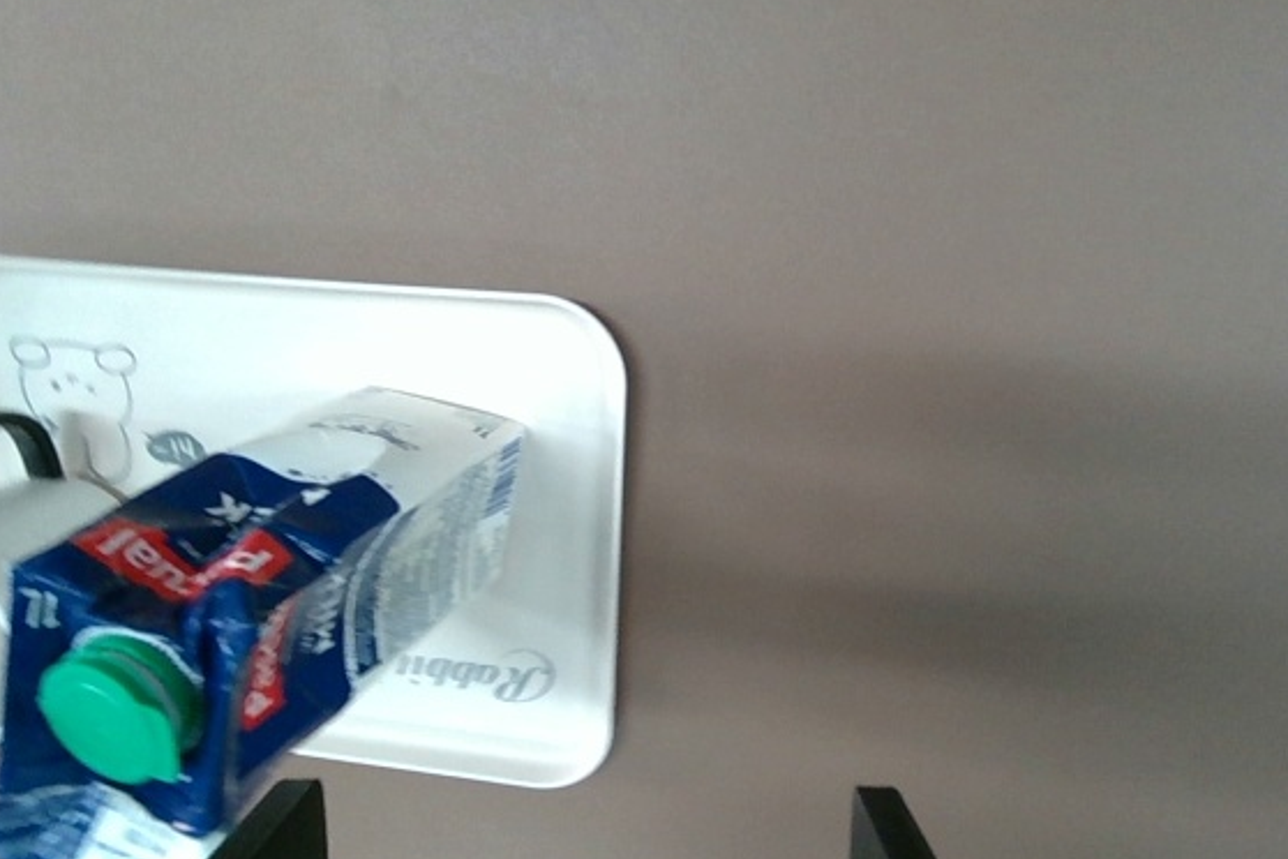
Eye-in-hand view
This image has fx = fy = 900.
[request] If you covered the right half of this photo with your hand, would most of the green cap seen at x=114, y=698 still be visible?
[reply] yes
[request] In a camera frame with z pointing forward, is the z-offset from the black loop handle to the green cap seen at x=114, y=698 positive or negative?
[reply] negative
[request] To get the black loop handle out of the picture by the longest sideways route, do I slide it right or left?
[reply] right
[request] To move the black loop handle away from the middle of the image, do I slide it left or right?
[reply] left
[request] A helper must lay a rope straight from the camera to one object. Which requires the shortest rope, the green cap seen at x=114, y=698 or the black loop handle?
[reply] the green cap
